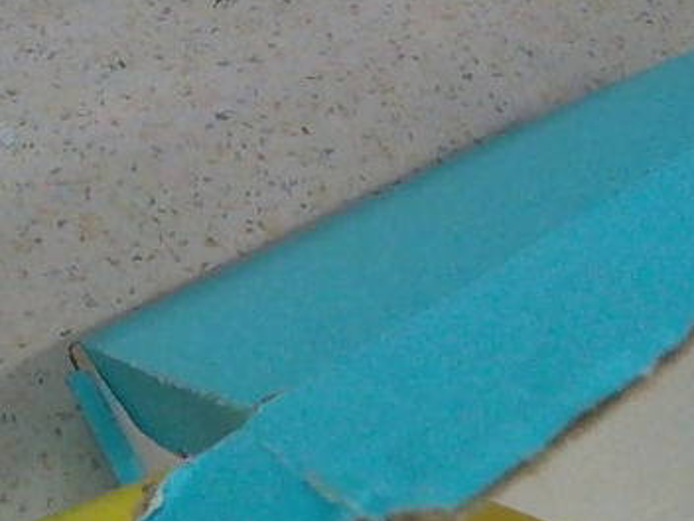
**Can you tell me whether the point at (227, 143) or the point at (101, 425) is closer to the camera?**
the point at (101, 425)

**Give me the range from the camera to the point at (635, 413).**
232 mm

**I want to know how far the point at (584, 308) is from the camera.**
64 mm

**At what distance from the camera does the point at (383, 176) appear?**
263 mm

**Distance between the point at (584, 308) and the point at (22, 81) please**
243 mm

**i need the depth for the point at (99, 229)**
232 mm

